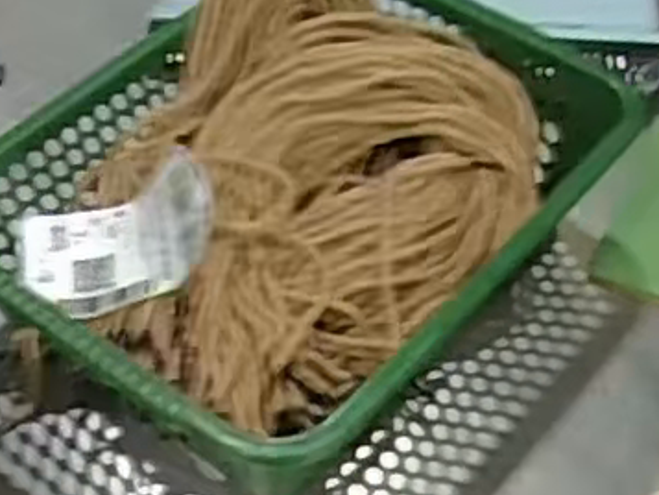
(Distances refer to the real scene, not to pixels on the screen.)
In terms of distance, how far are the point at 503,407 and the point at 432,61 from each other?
0.758ft

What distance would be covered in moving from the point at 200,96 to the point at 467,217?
0.613 ft

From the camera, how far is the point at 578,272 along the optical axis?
785mm

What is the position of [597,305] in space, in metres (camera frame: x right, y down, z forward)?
(0.164, 0.036, 0.762)

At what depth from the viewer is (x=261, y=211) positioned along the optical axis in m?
0.73

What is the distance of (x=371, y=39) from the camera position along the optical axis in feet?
2.67

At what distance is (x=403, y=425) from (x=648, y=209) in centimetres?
23.6

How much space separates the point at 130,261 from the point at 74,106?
0.346 ft

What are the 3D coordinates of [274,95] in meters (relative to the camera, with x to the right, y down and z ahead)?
(-0.035, -0.096, 0.784)

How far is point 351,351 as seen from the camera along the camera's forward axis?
2.313ft

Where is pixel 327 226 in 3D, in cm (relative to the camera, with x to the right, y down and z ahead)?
(-0.1, -1.3, 75.1)

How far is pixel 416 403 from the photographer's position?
2.310 ft

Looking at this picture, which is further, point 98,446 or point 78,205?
point 78,205

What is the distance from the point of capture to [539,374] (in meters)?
0.73

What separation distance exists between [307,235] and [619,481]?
23.0cm

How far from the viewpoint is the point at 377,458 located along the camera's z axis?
2.225 feet

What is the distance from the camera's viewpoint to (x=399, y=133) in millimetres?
791

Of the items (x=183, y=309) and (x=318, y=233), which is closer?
(x=183, y=309)

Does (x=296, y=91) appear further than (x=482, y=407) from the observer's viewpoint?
Yes

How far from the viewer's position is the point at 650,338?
2.398ft
